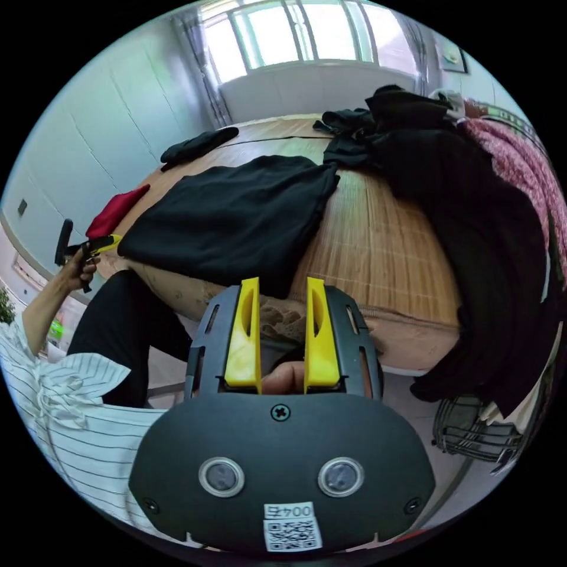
What's the camera depth reading for pixel x=171, y=296? Answer: Roughly 37.3 cm.
What's the camera depth reading for pixel x=204, y=194? Answer: Roughly 39.9 cm.
What's the camera depth reading for pixel x=266, y=402? Answer: Roughly 4.7 cm.
